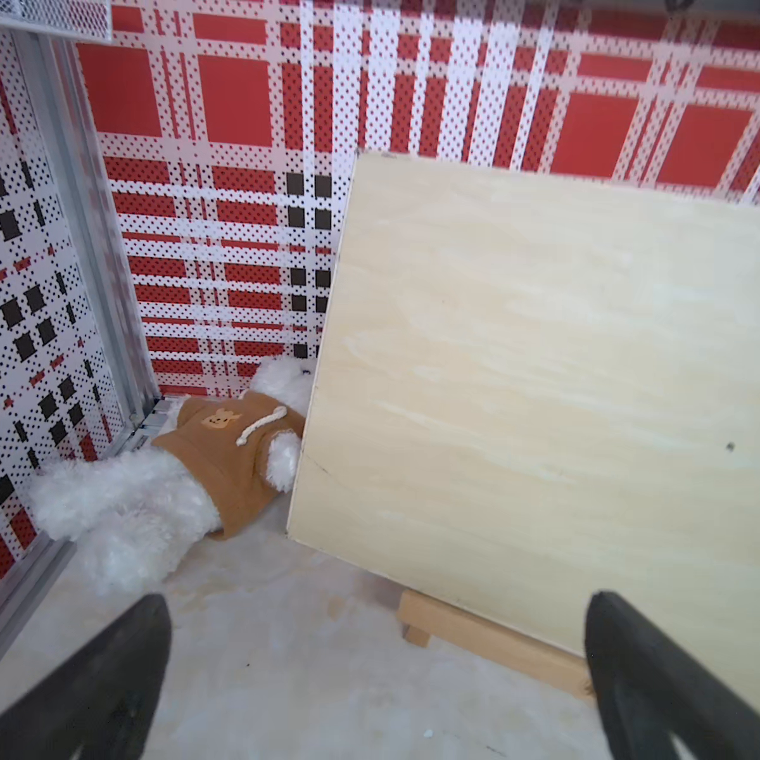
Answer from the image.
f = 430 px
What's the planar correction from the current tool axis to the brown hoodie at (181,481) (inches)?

6.4 to the left, then 5.8 down

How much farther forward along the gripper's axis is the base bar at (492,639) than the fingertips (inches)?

5.1

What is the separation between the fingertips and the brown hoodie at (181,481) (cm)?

31.2

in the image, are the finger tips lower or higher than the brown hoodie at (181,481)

lower

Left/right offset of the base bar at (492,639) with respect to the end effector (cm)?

8.3 to the right

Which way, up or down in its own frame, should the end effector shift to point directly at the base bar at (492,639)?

down

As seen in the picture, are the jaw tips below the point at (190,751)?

no

